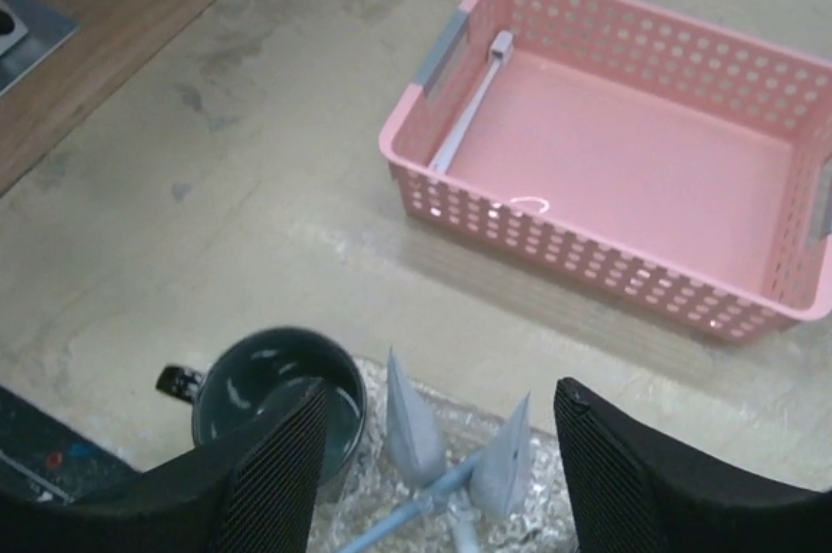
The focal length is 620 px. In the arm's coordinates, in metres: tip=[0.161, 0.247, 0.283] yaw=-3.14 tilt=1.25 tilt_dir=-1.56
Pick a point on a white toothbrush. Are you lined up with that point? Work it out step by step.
White toothbrush: at (501, 44)
Where the gripper would land if it went straight down: (454, 492)
Error right in the picture ≈ 0.044 m
Error up in the picture ≈ 0.360 m
Picture right, in the arm's axes = (cos(yaw), sin(yaw)) = (cos(-3.14), sin(-3.14)) = (-1.000, -0.002)
Picture up, in the arm's axes = (-sin(yaw), cos(yaw)) = (0.002, -1.000)
Move = error right · picture right + error up · picture up = 0.044 · (-1.000, -0.002) + 0.360 · (0.002, -1.000) = (-0.043, -0.360) m
New position = tip + move = (0.161, 0.247) + (-0.043, -0.360) = (0.118, -0.113) m
Length of the move = √((-0.043)² + (-0.360)²) = 0.363 m
Lined up (within 0.02 m)? 0.363 ≥ 0.02, so no
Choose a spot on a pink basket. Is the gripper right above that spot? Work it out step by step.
Pink basket: at (657, 161)
Where the gripper would land if it went straight down: (454, 492)
Error right in the picture ≈ 0.166 m
Error up in the picture ≈ 0.256 m
Picture right, in the arm's axes = (cos(yaw), sin(yaw)) = (cos(-3.14), sin(-3.14)) = (-1.000, -0.002)
Picture up, in the arm's axes = (-sin(yaw), cos(yaw)) = (0.002, -1.000)
Move = error right · picture right + error up · picture up = 0.166 · (-1.000, -0.002) + 0.256 · (0.002, -1.000) = (-0.165, -0.256) m
New position = tip + move = (0.161, 0.247) + (-0.165, -0.256) = (-0.004, -0.009) m
Length of the move = √((-0.165)² + (-0.256)²) = 0.305 m
Lined up (within 0.02 m)? 0.305 ≥ 0.02, so no
